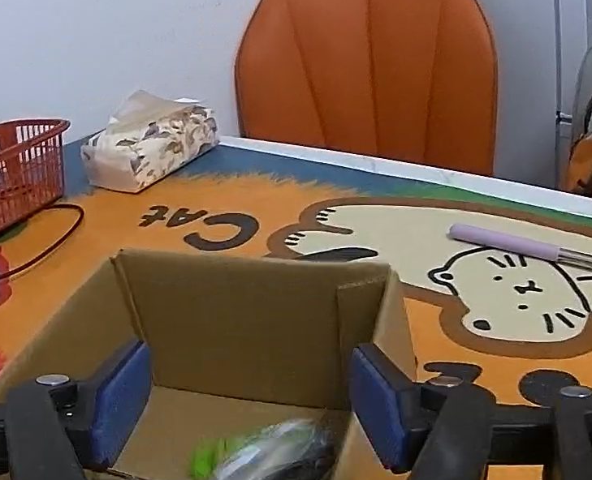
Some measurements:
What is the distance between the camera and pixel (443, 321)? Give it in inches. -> 15.4
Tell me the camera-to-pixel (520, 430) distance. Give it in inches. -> 3.6
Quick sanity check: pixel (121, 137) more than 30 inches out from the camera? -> no
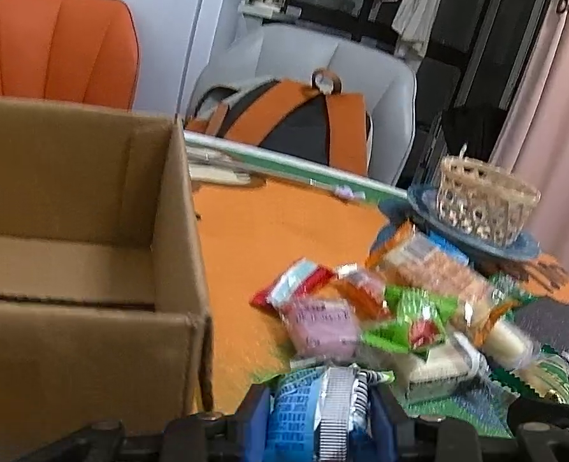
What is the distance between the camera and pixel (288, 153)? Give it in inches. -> 32.2
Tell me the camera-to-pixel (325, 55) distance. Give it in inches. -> 38.8
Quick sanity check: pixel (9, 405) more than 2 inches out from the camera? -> yes
